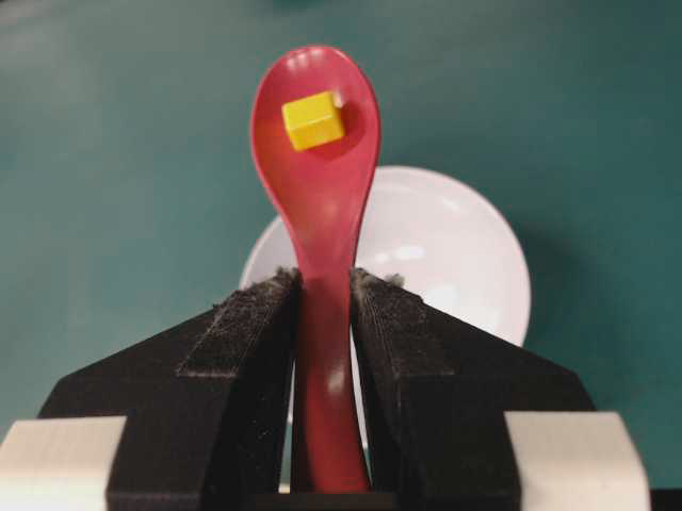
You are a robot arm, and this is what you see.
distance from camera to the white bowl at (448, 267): 40.9 centimetres
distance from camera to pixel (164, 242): 49.2 centimetres
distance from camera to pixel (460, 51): 50.1 centimetres
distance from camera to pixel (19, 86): 59.7 centimetres
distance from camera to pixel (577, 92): 46.6 centimetres
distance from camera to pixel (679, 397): 37.2 centimetres
